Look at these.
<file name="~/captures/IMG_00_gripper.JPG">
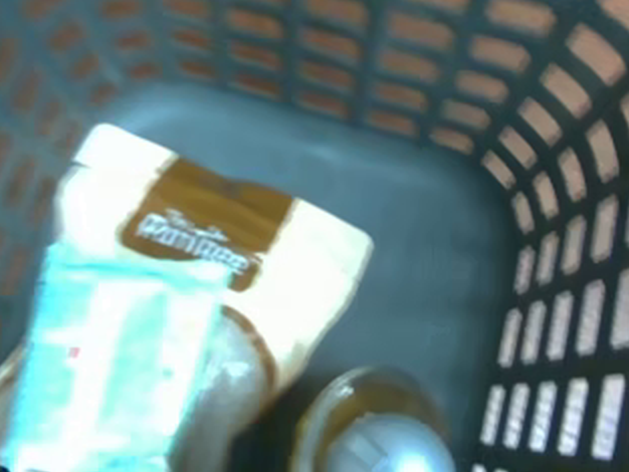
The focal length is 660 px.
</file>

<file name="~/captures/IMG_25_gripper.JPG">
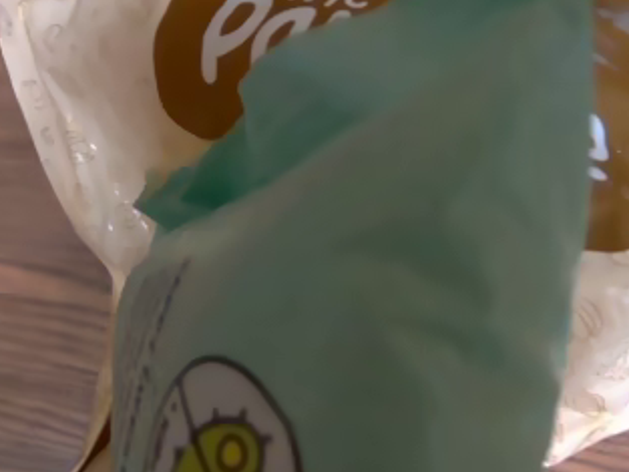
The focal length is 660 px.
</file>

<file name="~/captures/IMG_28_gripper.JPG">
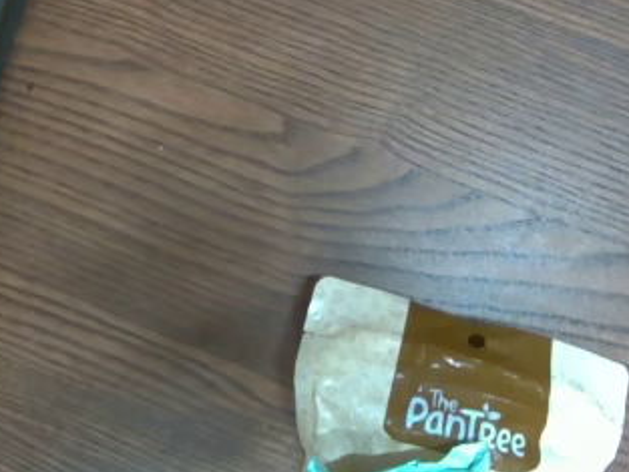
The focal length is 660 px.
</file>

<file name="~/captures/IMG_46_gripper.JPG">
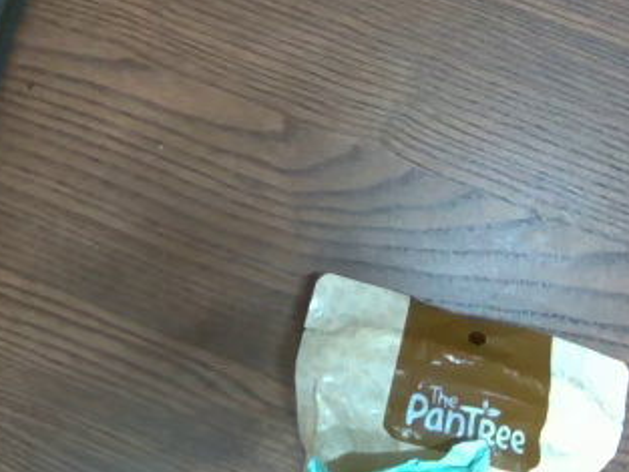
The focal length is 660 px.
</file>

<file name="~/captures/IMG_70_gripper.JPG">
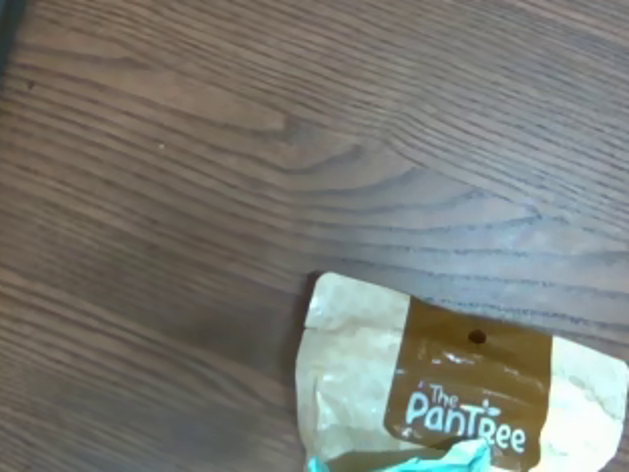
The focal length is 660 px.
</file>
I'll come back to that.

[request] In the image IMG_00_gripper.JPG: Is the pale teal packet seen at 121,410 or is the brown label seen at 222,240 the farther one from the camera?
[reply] brown label
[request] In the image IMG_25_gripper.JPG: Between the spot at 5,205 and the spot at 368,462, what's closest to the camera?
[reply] spot at 368,462
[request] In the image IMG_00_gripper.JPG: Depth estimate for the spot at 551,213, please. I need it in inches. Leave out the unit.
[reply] 11.6
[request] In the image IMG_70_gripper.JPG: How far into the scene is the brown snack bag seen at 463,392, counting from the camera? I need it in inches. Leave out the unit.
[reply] 11.1
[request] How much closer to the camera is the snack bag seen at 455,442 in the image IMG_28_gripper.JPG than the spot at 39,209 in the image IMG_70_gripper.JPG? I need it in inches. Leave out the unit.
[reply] 2.1
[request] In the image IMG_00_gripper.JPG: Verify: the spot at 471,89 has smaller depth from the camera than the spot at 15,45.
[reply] No.
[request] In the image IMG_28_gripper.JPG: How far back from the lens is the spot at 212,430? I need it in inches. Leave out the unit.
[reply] 12.5
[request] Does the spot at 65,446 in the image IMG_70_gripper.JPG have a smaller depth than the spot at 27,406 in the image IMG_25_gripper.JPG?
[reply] No.
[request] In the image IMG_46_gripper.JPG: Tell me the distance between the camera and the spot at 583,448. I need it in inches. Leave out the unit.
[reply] 11.4
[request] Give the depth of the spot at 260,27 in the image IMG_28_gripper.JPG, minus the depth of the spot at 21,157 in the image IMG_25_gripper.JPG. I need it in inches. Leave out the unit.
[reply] 4.1
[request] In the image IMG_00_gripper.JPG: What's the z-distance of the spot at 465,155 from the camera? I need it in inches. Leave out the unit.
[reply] 13.0
